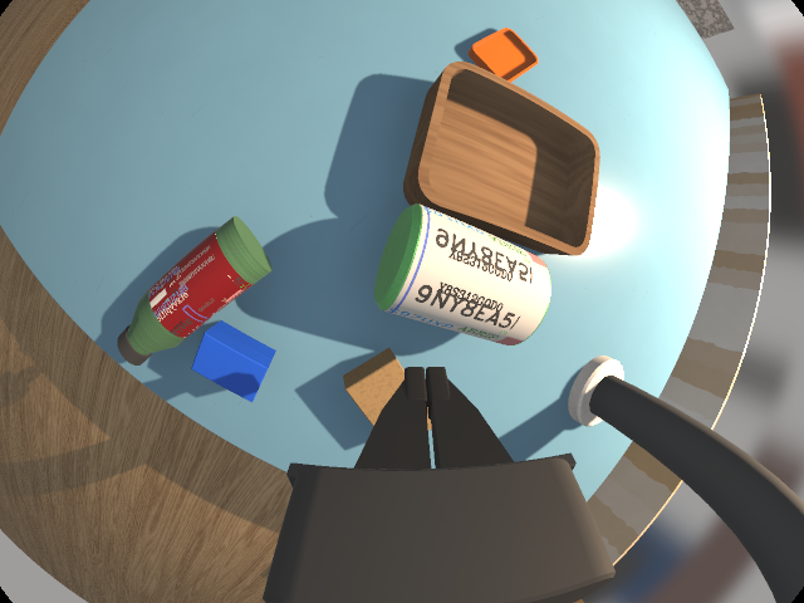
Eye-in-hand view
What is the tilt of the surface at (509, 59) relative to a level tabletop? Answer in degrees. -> 0 degrees.
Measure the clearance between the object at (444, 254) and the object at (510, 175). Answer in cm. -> 0.4 centimetres.
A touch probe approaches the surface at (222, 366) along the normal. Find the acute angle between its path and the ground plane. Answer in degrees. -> 90 degrees.
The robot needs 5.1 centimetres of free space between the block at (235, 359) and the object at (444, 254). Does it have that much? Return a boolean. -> True
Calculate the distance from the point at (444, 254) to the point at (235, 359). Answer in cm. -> 15.1 centimetres.
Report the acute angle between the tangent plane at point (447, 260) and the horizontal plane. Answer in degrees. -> 8 degrees.
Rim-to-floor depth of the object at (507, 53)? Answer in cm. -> 0.8 centimetres.
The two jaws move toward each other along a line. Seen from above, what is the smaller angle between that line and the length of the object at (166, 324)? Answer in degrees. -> 32 degrees.
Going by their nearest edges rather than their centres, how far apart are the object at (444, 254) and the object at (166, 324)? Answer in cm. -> 7.4 centimetres.
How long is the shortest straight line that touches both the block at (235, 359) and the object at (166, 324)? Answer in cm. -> 0.6 centimetres.
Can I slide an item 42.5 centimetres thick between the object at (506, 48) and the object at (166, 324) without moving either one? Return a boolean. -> False
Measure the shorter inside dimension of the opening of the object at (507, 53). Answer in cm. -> 4.6 centimetres.
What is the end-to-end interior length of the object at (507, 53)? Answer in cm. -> 6.5 centimetres.
